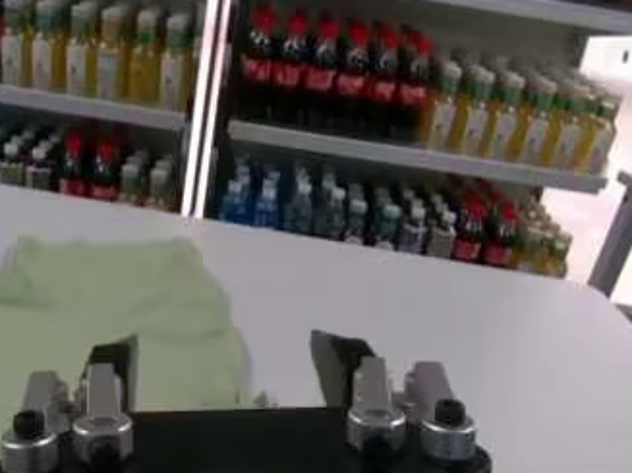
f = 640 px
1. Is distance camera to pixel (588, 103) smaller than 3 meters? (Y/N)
Y
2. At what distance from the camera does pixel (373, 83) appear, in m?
Roughly 1.47 meters
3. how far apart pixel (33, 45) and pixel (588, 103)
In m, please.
Roughly 1.25 meters
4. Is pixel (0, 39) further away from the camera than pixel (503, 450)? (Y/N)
Y
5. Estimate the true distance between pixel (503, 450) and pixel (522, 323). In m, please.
Roughly 0.21 meters
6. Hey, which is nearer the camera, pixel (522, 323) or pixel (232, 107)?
Pixel (522, 323)
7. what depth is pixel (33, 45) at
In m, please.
Roughly 1.38 meters
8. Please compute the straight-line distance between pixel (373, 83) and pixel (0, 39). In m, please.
Roughly 0.85 meters
